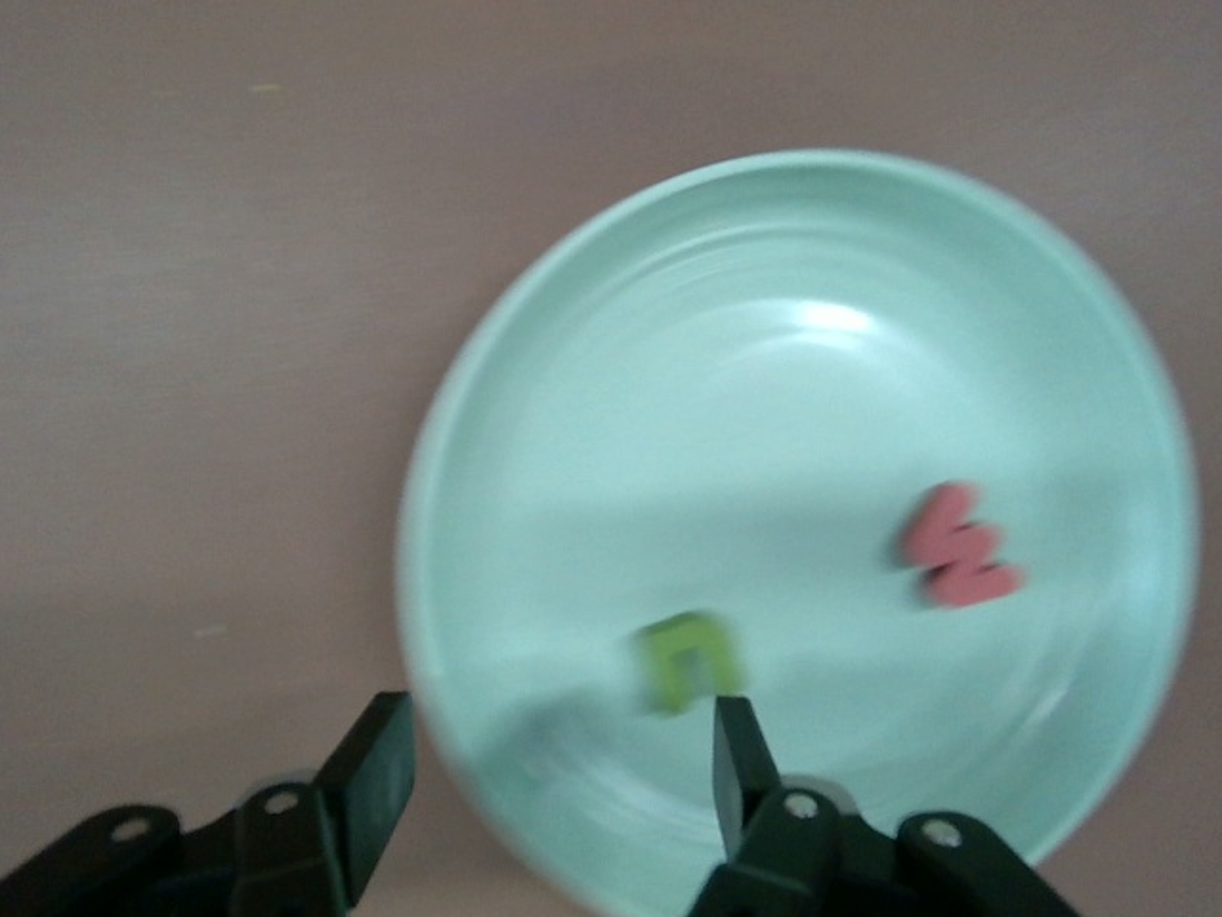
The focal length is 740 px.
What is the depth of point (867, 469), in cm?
19.9
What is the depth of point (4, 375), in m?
0.18
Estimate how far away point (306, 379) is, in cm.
19.0
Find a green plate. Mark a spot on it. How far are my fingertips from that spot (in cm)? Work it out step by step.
Where the fingertips would meet: at (567, 730), depth ≈ 16.4 cm
Green plate: at (707, 411), depth ≈ 19.3 cm
Forward = object depth - fingertip depth = 19.3 - 16.4 = 2.9 cm
Right of the fingertips ≈ 3.5 cm
Down from the fingertips ≈ -7.3 cm
Total distance = √(forward² + right² + down²) = √(2.9² + 3.5² + (-7.3)²) = 8.6 cm
